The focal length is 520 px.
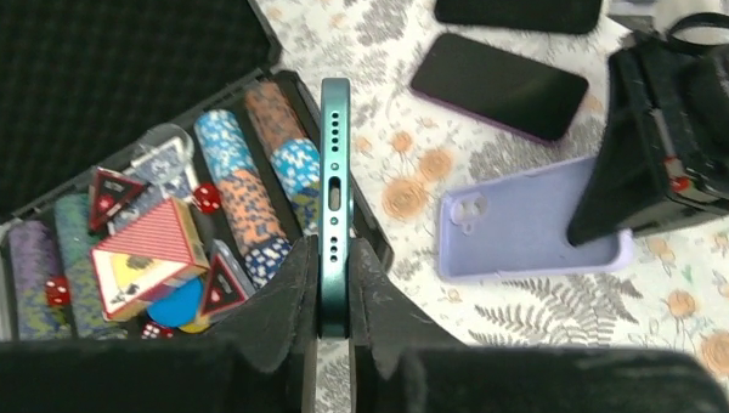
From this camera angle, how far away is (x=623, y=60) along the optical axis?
0.303 meters

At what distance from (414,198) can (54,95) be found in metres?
0.357

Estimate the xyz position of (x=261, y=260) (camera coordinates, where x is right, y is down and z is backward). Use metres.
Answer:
(-0.079, 0.041, -0.399)

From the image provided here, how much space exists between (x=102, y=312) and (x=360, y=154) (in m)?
0.256

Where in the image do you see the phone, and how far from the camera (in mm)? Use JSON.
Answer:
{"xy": [334, 191], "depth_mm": 147}

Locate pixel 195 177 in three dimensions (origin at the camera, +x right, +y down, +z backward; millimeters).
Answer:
(-148, -25, -449)

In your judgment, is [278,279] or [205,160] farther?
[205,160]

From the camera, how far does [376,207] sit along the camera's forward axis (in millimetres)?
465

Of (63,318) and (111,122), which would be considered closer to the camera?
(63,318)

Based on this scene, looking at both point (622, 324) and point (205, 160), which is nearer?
point (622, 324)

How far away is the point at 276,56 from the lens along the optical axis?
1.571ft

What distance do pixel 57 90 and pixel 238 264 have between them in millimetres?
260

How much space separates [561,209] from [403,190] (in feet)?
0.477

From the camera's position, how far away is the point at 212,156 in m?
0.441

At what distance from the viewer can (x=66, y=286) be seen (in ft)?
1.434

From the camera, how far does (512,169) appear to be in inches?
17.57

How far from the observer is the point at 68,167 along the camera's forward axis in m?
0.497

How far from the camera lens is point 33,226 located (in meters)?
0.470
